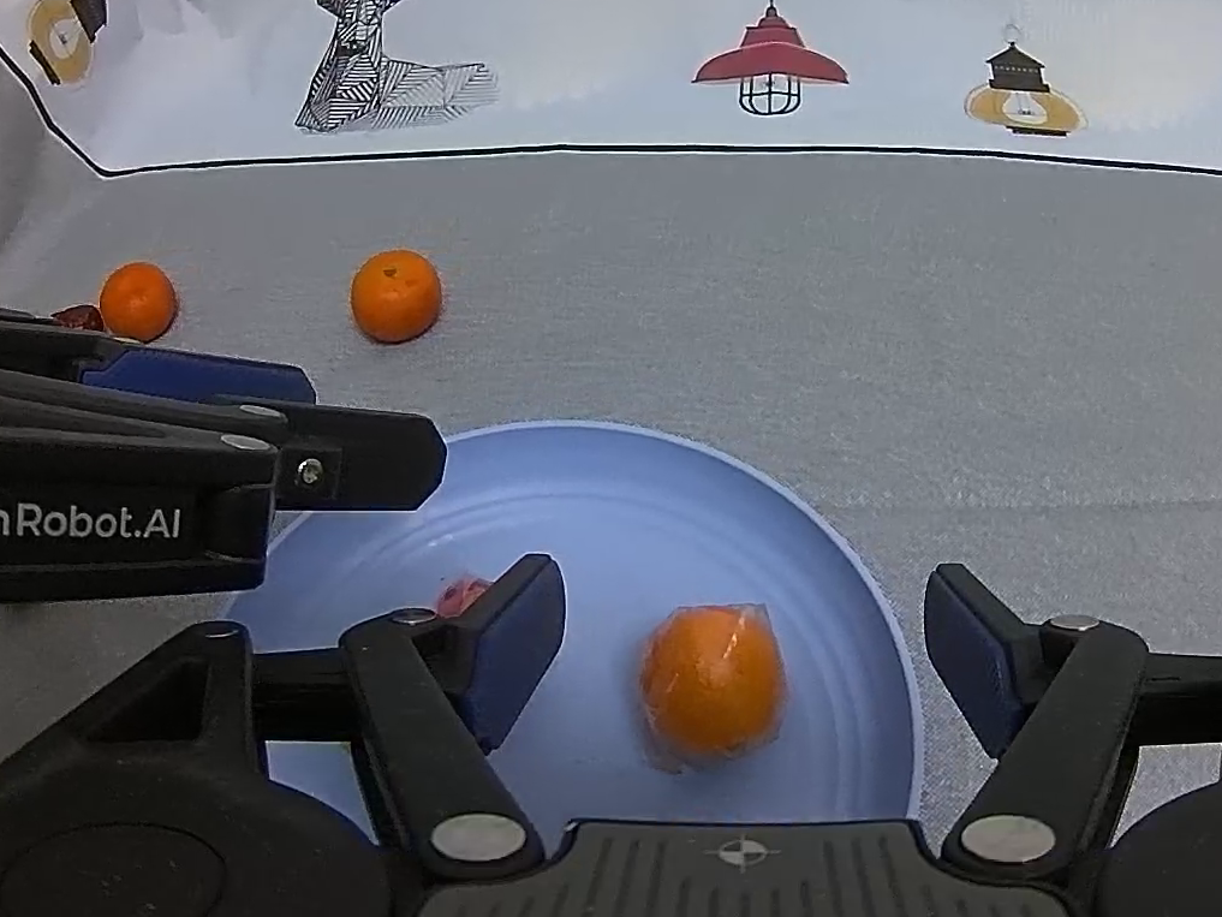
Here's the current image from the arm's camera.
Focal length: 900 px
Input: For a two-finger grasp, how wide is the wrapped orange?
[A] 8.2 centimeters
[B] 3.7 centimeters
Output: B
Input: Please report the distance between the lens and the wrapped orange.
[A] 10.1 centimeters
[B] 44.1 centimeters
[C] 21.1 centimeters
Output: C
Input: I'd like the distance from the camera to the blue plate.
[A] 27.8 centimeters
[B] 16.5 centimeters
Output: A
